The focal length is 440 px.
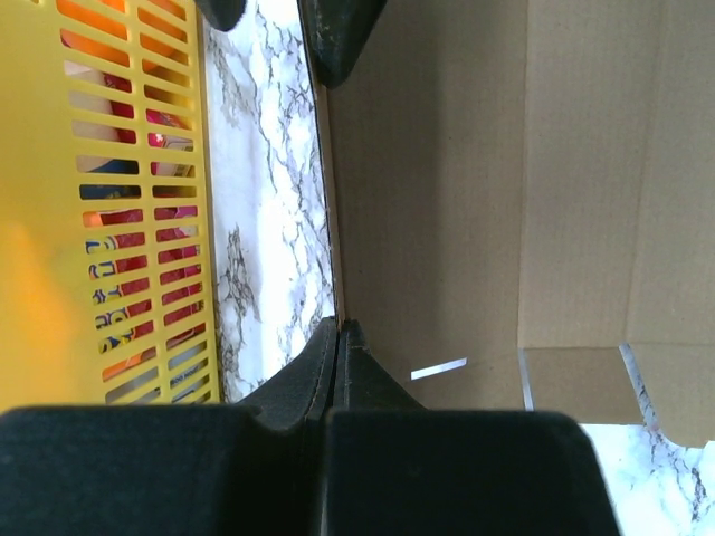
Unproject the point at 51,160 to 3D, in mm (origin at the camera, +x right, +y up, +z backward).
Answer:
(-156, 57, -219)

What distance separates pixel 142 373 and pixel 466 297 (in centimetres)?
21.5

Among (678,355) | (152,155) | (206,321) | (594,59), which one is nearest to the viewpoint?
(594,59)

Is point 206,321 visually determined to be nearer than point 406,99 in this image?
No

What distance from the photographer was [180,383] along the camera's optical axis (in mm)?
318

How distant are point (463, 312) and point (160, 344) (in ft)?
0.678

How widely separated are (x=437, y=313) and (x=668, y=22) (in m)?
0.156

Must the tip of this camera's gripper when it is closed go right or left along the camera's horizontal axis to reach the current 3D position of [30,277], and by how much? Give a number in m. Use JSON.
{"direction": "left", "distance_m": 0.156}

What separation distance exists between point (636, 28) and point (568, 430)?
214mm

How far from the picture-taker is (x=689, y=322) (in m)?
0.207

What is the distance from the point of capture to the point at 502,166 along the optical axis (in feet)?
0.653

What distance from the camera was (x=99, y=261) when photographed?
0.249 metres

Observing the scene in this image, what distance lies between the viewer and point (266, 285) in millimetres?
332

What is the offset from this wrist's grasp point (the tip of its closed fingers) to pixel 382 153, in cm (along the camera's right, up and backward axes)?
(1.6, 7.2, -4.5)

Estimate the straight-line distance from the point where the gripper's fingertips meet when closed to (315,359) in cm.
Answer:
4.6

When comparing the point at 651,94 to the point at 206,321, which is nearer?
the point at 651,94

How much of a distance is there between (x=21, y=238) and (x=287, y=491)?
0.222 m

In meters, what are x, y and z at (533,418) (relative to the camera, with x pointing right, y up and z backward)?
(0.013, -0.011, -0.033)

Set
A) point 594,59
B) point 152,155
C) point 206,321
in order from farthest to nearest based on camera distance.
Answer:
point 206,321
point 152,155
point 594,59

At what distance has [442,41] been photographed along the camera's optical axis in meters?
0.188

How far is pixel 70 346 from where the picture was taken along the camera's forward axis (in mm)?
236

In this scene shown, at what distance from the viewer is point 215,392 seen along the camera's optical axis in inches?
14.04

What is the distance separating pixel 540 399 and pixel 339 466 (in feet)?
0.695

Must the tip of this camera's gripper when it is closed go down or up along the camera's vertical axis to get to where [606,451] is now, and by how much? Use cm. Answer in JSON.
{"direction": "down", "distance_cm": 8.2}

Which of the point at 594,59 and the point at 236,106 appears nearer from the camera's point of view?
the point at 594,59

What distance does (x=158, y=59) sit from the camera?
0.895ft

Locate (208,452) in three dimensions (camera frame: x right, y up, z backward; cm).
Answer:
(-1.1, -1.3, -3.2)
